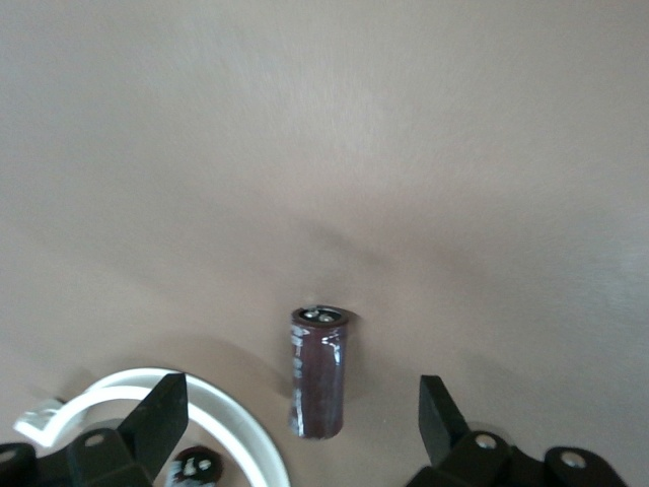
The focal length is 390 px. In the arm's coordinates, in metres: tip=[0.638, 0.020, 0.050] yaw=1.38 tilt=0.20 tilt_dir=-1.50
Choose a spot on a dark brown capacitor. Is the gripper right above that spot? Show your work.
Dark brown capacitor: pixel (321, 370)
Spot straight below the gripper: (317, 368)
Error right in the image: about 0.001 m
Error up in the image: about -0.002 m
Image right, in the arm's axes = (cos(yaw), sin(yaw)) = (cos(1.38), sin(1.38)) = (0.190, 0.982)
Image up, in the arm's axes = (-sin(yaw), cos(yaw)) = (-0.982, 0.190)
Move = error right * image right + error up * image up = 0.001 * (0.190, 0.982) + (-0.002) * (-0.982, 0.190) = (0.002, 0.001) m
Goal = tip + move = (0.638, 0.020) + (0.002, 0.001) = (0.640, 0.021) m
Length of the move = sqrt(0.002^2 + 0.001^2) = 0.002 m
Lined up (within 0.02 m)? 0.002 < 0.02, so yes
